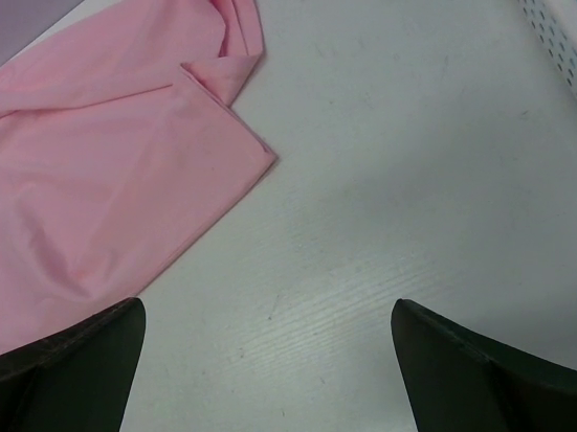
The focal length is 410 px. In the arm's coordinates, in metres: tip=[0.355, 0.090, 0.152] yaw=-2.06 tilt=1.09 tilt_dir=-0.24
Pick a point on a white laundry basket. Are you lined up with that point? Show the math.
White laundry basket: pixel (574, 42)
Where the gripper would land if it went straight down: (357, 308)
Gap right in the image ≈ 0.129 m
Gap up in the image ≈ 0.134 m
Image right, in the arm's axes = (cos(yaw), sin(yaw)) = (cos(-2.06), sin(-2.06)) = (-0.470, -0.883)
Image up, in the arm's axes = (-sin(yaw), cos(yaw)) = (0.883, -0.470)
Move = gap right · image right + gap up · image up = 0.129 · (-0.470, -0.883) + 0.134 · (0.883, -0.470) = (0.058, -0.177) m
Goal = tip + move = (0.355, 0.090) + (0.058, -0.177) = (0.413, -0.087) m
Distance to move = √(0.058² + (-0.177)²) = 0.186 m
Lined up (within 0.02 m)? 0.186 ≥ 0.02, so no
